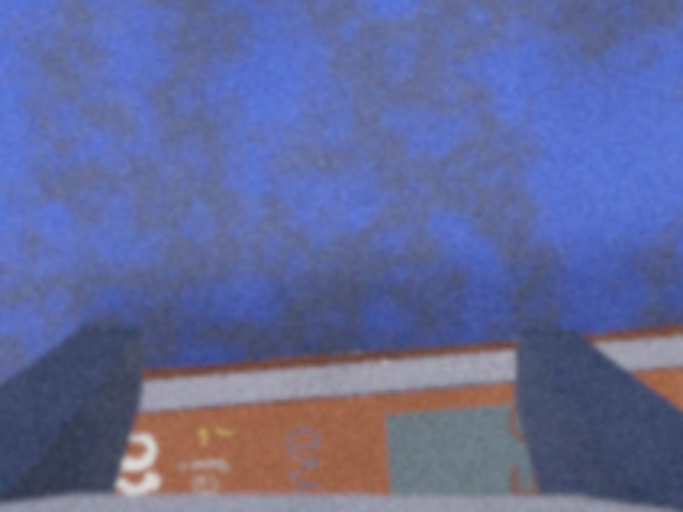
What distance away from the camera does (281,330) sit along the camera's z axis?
0.599 feet

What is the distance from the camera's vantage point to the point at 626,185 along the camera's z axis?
177mm

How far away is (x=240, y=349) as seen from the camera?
7.22 inches

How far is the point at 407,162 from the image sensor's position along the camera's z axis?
175mm
